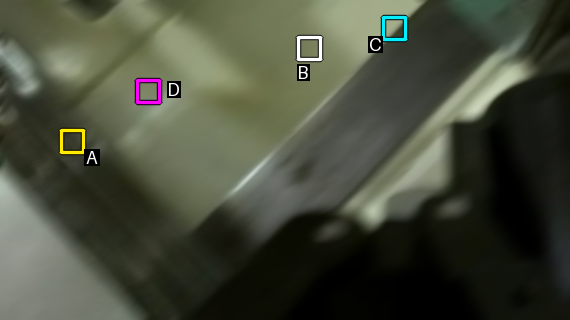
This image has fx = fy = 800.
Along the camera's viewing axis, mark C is 233mm out.
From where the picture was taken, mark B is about 238mm away.
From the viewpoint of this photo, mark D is 245mm away.
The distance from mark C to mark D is 75mm.
